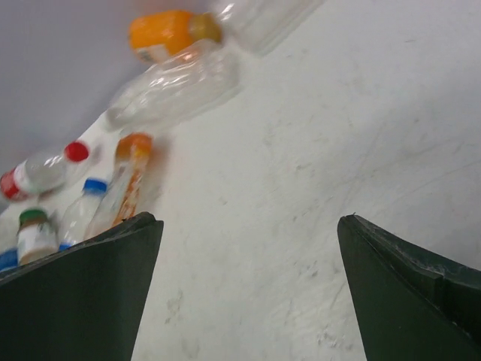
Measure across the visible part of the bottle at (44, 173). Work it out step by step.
Actual span ≈ 6.3 cm
Edges: (37, 153), (51, 190)
Apparent span = √((51 − 37)² + (190 − 153)²) = 40 px
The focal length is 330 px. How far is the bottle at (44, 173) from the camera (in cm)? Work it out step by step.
Distance = focal length × actual span ÷ apparent span = 330 × 6.3 ÷ 40 = 52.0 cm
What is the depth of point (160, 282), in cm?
37.7
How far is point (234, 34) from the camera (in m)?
0.41
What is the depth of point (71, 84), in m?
0.49
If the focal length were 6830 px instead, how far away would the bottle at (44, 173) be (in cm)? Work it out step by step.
Distance = focal length × actual span ÷ apparent span = 6830 × 6.3 ÷ 40 = 1075.7 cm
